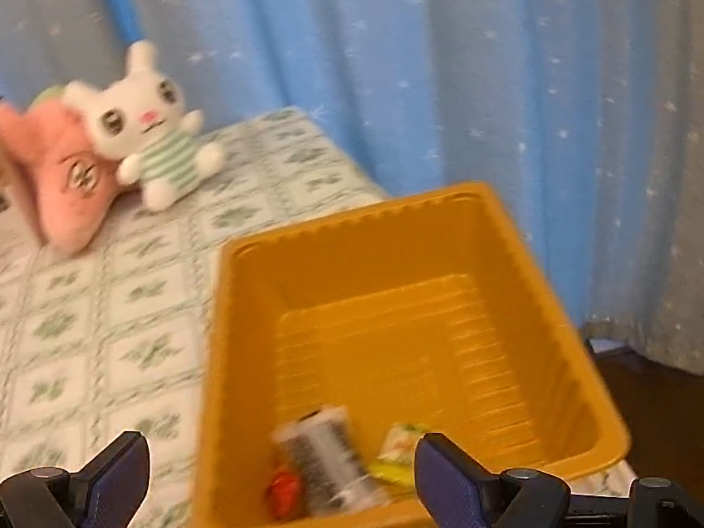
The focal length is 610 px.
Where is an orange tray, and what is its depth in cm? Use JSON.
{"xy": [407, 310], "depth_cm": 45.7}
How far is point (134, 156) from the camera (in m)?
0.668
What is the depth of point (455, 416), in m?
0.370
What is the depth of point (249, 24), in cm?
80.3
